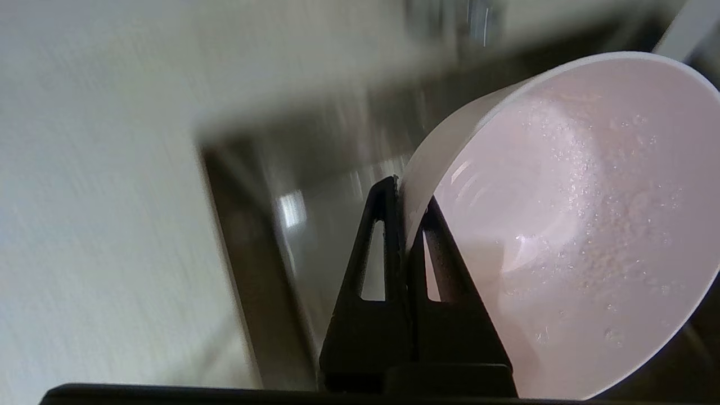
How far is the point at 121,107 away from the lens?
0.32m

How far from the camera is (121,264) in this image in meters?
0.28

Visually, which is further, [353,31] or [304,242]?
[304,242]

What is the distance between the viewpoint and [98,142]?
0.31 metres

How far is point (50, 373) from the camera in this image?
26.1cm

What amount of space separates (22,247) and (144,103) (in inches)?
5.88

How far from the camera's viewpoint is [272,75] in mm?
335

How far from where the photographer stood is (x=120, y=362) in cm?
26.7

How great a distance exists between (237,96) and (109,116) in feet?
0.36

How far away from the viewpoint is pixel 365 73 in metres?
0.35

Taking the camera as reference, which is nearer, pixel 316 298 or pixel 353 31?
pixel 353 31

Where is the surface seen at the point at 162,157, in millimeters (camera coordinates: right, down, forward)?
(-169, -43, 312)

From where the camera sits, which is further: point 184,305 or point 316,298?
point 316,298

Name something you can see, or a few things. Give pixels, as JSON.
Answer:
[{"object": "pink bowl", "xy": [562, 224]}]

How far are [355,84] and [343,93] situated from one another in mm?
16

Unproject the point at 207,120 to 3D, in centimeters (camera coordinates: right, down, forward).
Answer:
(-13.5, -7.7, 32.4)

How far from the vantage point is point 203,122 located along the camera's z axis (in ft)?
1.06
